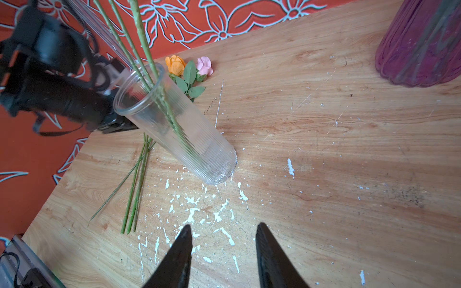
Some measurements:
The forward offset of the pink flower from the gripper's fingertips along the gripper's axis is 42.7 cm.
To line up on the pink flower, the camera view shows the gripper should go up.
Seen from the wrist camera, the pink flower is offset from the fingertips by 5.2 cm to the left.
